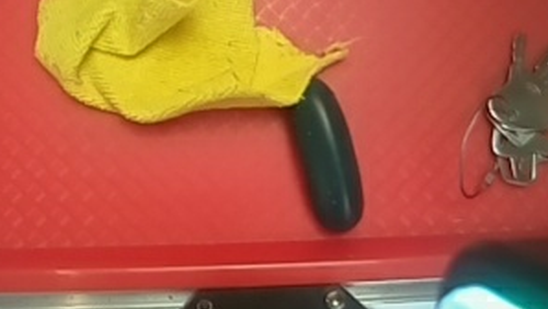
1. In this photo, which way should my eyes move to go from the silver keys near 526,116 to the dark handle, left or right?
left
2. Counting items across the picture from one side, which side, left or right, should you count from for the dark handle to be counted after the silver keys near 526,116?
right
